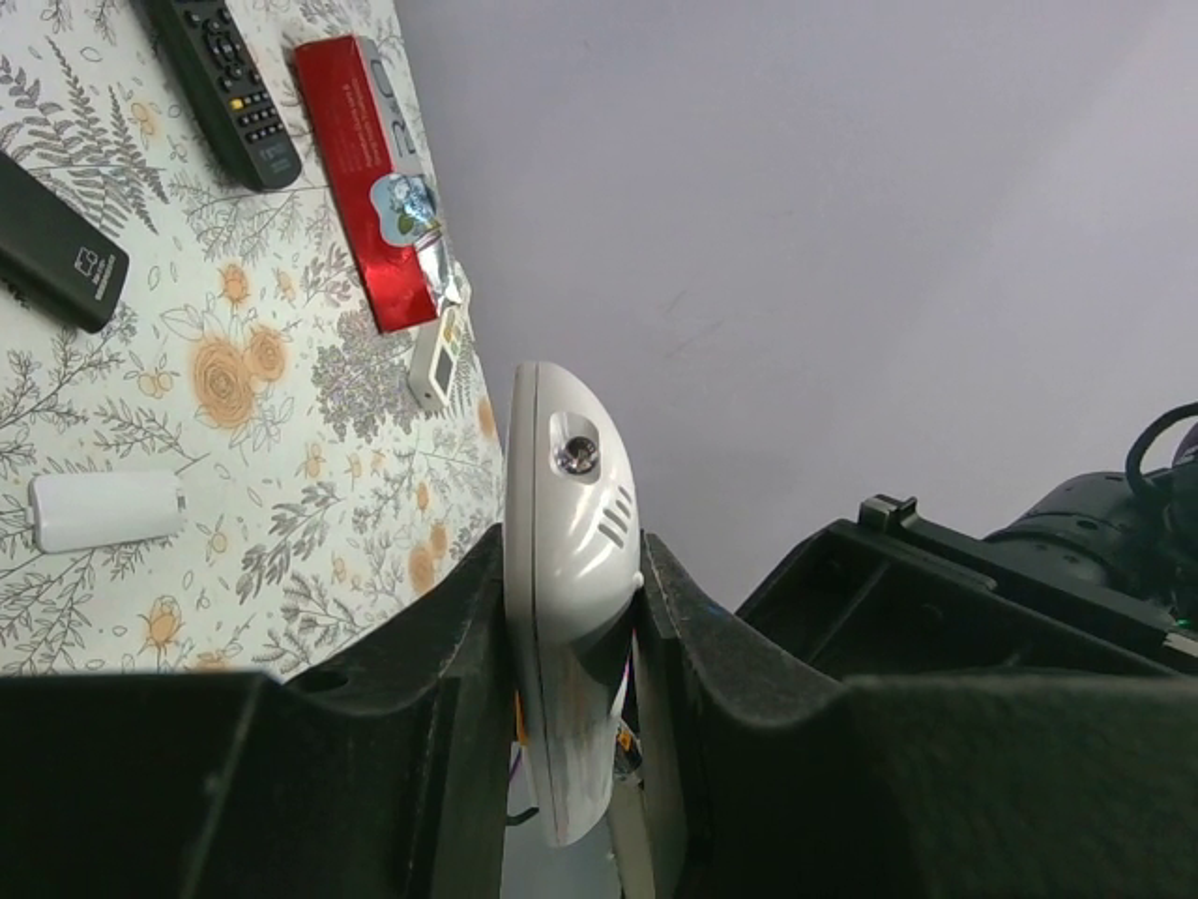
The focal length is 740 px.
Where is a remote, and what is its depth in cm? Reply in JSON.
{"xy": [206, 51], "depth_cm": 34.1}
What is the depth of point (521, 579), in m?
0.11
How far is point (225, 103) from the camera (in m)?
0.35
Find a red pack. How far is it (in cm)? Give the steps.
Pixel: (384, 195)
Opposite edges: (334, 193), (419, 164)
Apparent size = √((419 - 334)² + (193 - 164)²) = 90 px
True size ≈ 6.1 cm
Depth = focal length · true size / apparent size = 740 · 6.1 / 90 = 50.2 cm
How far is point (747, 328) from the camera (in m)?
0.72
